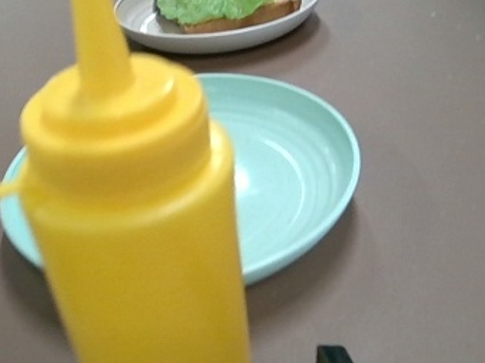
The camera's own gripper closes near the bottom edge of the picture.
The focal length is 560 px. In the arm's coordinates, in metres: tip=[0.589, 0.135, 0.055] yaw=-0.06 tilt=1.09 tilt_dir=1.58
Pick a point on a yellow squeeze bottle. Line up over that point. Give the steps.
Yellow squeeze bottle: pixel (127, 195)
Where the gripper would land: (157, 356)
Error right in the picture ~ 0.010 m (measured in the arm's xy plane; from this camera angle, the point appears left of the landing spot)
Error up in the picture ~ -0.022 m (measured in the arm's xy plane; from this camera angle, the point appears above the landing spot)
Picture right, in the arm's axes = (cos(yaw), sin(yaw)) = (cos(-0.06), sin(-0.06)) = (0.998, -0.060)
Picture up, in the arm's axes = (-sin(yaw), cos(yaw)) = (0.060, 0.998)
Move = error right * picture right + error up * picture up = 0.010 * (0.998, -0.060) + (-0.022) * (0.060, 0.998) = (0.009, -0.023) m
Goal = tip + move = (0.589, 0.135) + (0.009, -0.023) = (0.598, 0.112) m
Length of the move = sqrt(0.009**2 + (-0.023)**2) = 0.025 m
Lined up already (within 0.02 m)? 0.025 >= 0.02, so no
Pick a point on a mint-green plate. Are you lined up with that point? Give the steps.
Mint-green plate: pixel (298, 154)
Where the gripper would land: (157, 356)
Error right in the picture ~ 0.068 m
Error up in the picture ~ 0.170 m
Picture right, in the arm's axes = (cos(yaw), sin(yaw)) = (cos(-0.06), sin(-0.06)) = (0.998, -0.060)
Picture up, in the arm's axes = (-sin(yaw), cos(yaw)) = (0.060, 0.998)
Move = error right * picture right + error up * picture up = 0.068 * (0.998, -0.060) + 0.170 * (0.060, 0.998) = (0.078, 0.166) m
Goal = tip + move = (0.589, 0.135) + (0.078, 0.166) = (0.667, 0.301) m
Length of the move = sqrt(0.078**2 + 0.166**2) = 0.183 m
Lined up (within 0.02 m)? 0.183 >= 0.02, so no
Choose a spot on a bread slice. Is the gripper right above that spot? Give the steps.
Bread slice: pixel (287, 0)
Where the gripper would land: (157, 356)
Error right in the picture ~ 0.097 m
Error up in the picture ~ 0.398 m
Picture right, in the arm's axes = (cos(yaw), sin(yaw)) = (cos(-0.06), sin(-0.06)) = (0.998, -0.060)
Picture up, in the arm's axes = (-sin(yaw), cos(yaw)) = (0.060, 0.998)
Move = error right * picture right + error up * picture up = 0.097 * (0.998, -0.060) + 0.398 * (0.060, 0.998) = (0.121, 0.391) m
Goal = tip + move = (0.589, 0.135) + (0.121, 0.391) = (0.710, 0.526) m
Length of the move = sqrt(0.121**2 + 0.391**2) = 0.409 m
Lined up (within 0.02 m)? 0.409 >= 0.02, so no
